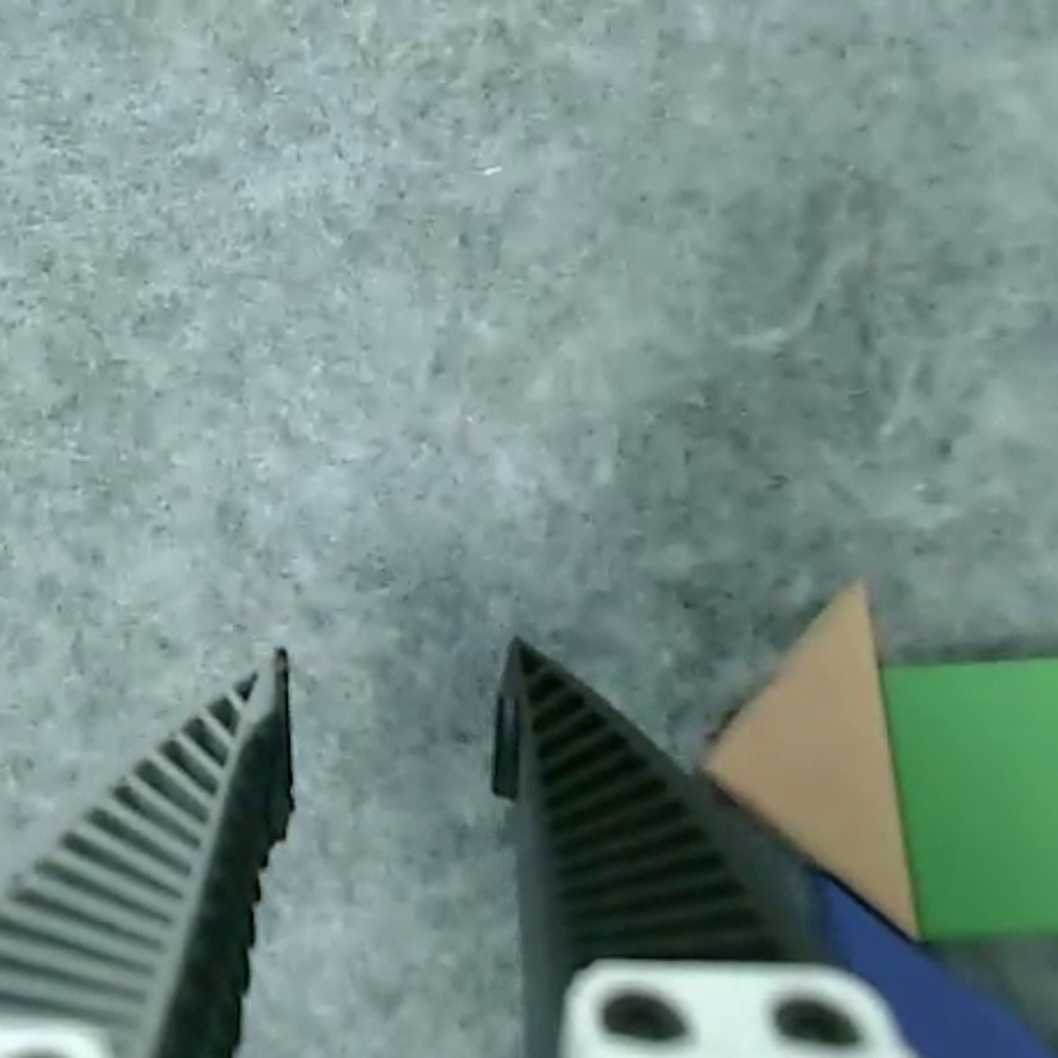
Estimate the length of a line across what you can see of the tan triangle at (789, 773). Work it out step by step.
Physical size ≈ 2.3 cm
Edges: (720, 784), (891, 758)
Size in pixels = sqrt((891 - 720)^2 + (784 - 758)^2) = 173 px
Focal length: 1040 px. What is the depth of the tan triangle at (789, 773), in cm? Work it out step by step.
Distance from the camera = focal length * physical size / size in pixels = 1040 * 2.3 / 173 = 13.8 cm
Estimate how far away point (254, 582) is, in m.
0.166
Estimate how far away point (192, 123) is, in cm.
18.4
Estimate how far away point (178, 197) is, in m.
0.181
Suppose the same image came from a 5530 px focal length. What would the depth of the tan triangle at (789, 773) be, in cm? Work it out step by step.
Distance from the camera = focal length * physical size / size in pixels = 5530 * 2.3 / 173 = 73.5 cm
